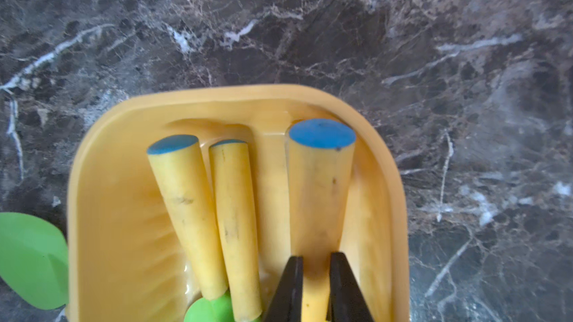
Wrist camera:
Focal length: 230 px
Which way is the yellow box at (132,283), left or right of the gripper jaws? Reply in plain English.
Aligning the TCP with the yellow box at (132,283) requires a shift to the left.
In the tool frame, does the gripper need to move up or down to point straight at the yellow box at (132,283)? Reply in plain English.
To aim directly at the yellow box at (132,283), the end effector must shift, in its own frame, down.
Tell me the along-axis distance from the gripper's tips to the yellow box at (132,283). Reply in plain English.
Along the gripper's pointing direction, the yellow box at (132,283) lies ahead of the fingertips by 2.3cm.
